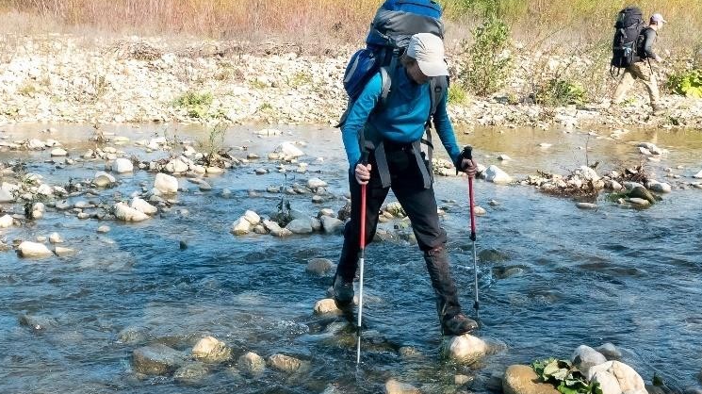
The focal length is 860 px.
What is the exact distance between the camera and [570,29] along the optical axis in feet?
81.4

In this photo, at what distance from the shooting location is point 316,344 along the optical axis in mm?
6223

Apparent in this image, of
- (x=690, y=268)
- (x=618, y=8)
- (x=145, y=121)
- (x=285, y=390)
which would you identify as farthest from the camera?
(x=618, y=8)

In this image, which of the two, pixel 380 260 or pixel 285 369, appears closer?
pixel 285 369

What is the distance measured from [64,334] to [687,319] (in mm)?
4769

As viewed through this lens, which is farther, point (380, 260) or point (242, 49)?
point (242, 49)

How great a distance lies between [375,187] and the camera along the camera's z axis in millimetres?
6341

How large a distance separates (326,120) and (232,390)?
40.3 feet

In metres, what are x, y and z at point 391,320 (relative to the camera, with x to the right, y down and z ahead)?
(0.31, 0.95, 6.77)

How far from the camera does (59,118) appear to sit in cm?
1648

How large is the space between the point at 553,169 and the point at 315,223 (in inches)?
197

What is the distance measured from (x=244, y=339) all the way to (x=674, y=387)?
291cm

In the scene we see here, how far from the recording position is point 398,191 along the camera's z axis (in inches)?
252

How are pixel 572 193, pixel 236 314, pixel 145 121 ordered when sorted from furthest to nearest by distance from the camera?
1. pixel 145 121
2. pixel 572 193
3. pixel 236 314

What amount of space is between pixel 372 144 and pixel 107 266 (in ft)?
10.0

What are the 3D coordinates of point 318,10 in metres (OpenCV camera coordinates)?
(-0.98, -5.45, 24.88)

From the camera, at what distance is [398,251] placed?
28.1ft

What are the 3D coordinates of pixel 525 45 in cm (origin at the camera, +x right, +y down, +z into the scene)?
(485, -423, 2396)

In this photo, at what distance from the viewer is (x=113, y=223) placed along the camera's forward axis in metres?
9.22

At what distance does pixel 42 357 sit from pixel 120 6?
20.9 meters

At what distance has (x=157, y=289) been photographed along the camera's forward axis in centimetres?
728

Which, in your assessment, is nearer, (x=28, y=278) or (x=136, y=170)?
(x=28, y=278)

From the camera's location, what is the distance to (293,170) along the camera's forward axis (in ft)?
40.4
